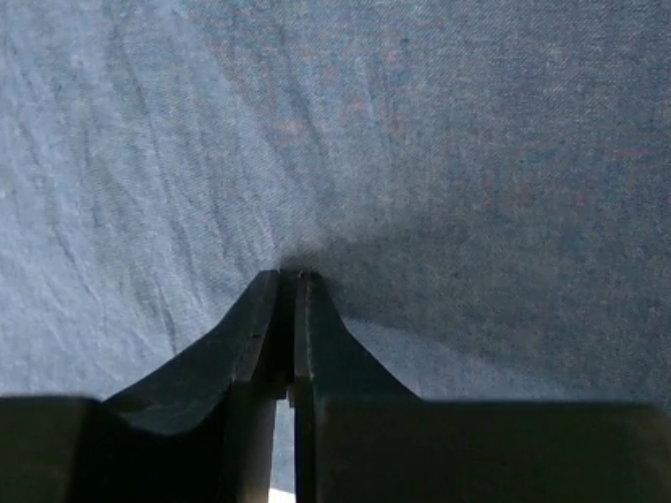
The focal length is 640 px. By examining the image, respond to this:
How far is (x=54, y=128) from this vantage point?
0.485 feet

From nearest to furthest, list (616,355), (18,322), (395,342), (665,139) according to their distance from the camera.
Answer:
1. (665,139)
2. (616,355)
3. (395,342)
4. (18,322)

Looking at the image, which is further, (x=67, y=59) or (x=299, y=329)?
(x=67, y=59)

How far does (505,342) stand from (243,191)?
6.3 cm

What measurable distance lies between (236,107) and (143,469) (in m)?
0.092

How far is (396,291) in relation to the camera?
13.5 cm

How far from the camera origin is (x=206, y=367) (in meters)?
0.090

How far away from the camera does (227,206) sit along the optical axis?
0.460ft

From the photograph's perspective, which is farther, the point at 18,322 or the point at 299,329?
the point at 18,322

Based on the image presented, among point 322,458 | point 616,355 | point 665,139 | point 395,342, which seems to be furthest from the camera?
point 395,342

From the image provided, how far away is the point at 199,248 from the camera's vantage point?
0.151 m

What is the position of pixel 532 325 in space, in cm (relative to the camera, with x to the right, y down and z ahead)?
(3.9, 1.4, 12.7)

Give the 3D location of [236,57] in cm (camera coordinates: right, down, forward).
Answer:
(-1.9, -3.7, 11.8)

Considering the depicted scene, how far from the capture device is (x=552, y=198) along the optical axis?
0.361 ft

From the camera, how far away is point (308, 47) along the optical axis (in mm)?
111

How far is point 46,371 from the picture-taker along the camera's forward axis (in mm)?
210

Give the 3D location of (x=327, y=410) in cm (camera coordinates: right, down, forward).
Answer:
(0.0, 0.9, 3.6)

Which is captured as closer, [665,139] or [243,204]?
[665,139]

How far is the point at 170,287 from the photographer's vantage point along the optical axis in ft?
0.534

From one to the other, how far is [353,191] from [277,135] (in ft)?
0.061

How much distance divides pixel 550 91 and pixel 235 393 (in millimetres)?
66

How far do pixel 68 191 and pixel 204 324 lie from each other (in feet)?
0.159

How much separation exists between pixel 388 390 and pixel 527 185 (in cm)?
4.8
